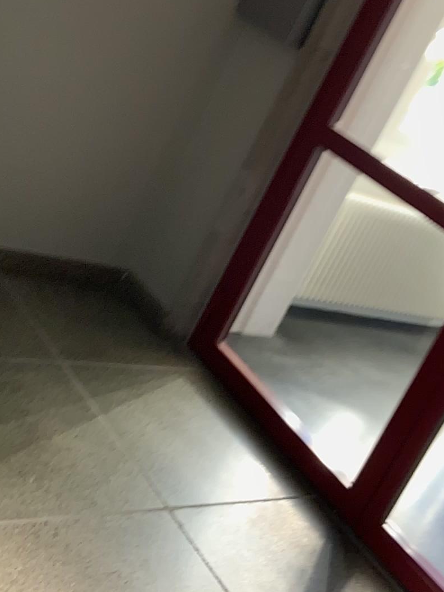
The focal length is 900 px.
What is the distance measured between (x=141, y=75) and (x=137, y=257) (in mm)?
842

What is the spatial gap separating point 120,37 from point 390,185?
122 centimetres

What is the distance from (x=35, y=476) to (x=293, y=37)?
191 centimetres

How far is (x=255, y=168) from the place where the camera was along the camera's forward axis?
3.54 m

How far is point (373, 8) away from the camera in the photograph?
324cm

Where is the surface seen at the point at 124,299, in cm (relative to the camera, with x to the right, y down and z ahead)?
(-42, 1, 392)

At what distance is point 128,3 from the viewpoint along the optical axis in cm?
334

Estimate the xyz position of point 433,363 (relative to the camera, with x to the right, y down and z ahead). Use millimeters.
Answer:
(675, 213, 2907)

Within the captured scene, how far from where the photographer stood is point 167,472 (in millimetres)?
2889

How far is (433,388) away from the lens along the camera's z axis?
2909mm

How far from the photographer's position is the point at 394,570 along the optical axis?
2.90 meters

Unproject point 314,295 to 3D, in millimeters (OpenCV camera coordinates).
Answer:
(476, -4, 4651)

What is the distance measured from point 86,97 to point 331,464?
1834 mm

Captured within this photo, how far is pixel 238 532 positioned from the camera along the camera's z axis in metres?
2.79

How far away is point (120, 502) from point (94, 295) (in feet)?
4.39

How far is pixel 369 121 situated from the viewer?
158 inches

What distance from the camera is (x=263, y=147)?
11.5 ft
